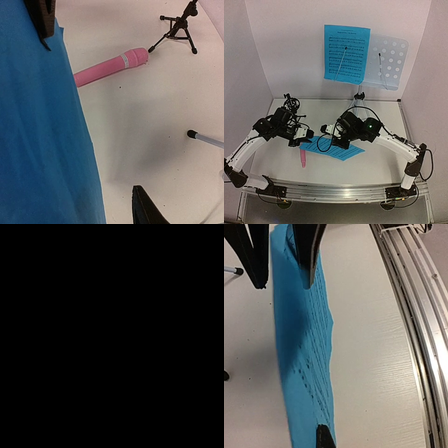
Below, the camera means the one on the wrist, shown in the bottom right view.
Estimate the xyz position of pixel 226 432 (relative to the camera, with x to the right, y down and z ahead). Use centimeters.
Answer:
(-23.1, 21.1, 37.8)

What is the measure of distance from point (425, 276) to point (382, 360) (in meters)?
0.212

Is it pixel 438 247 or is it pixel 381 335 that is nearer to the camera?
pixel 381 335

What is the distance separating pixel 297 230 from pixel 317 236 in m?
0.012

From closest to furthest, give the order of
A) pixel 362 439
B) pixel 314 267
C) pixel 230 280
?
pixel 314 267, pixel 362 439, pixel 230 280

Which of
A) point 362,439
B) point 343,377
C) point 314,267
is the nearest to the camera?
point 314,267

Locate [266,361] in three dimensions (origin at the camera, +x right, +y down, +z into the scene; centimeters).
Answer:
(-14.5, 5.5, 42.3)

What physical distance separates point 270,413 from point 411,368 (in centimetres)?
28.6

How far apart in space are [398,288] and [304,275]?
351 mm

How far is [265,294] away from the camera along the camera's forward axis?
482 mm

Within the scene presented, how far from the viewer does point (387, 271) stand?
0.464 meters

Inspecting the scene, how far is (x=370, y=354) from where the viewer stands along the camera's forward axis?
1.317 feet

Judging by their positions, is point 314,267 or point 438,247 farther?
point 438,247

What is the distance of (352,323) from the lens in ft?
1.400

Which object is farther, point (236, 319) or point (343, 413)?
point (236, 319)

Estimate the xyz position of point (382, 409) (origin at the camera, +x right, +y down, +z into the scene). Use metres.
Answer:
(0.085, 0.134, 0.363)

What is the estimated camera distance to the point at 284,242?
114 mm

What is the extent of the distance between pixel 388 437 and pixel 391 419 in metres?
0.032

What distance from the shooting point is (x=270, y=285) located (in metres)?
0.489

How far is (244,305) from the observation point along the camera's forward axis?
1.577 feet

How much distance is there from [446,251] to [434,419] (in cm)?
38.8

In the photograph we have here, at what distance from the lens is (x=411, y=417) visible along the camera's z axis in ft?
1.151

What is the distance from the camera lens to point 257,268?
13.9 centimetres
